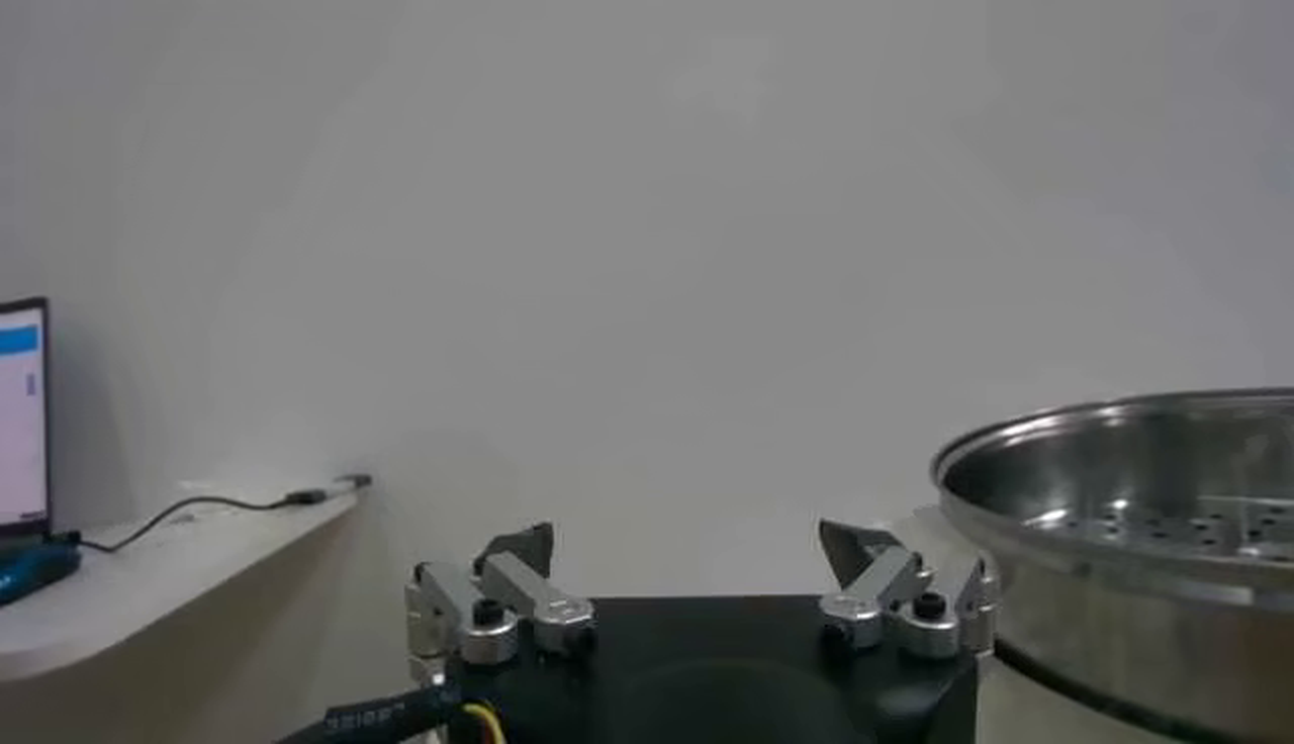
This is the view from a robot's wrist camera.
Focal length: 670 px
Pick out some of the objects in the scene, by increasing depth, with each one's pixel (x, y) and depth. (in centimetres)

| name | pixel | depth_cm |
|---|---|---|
| stainless steel steamer pot | [1143, 546] | 24.9 |
| laptop | [29, 561] | 49.9 |

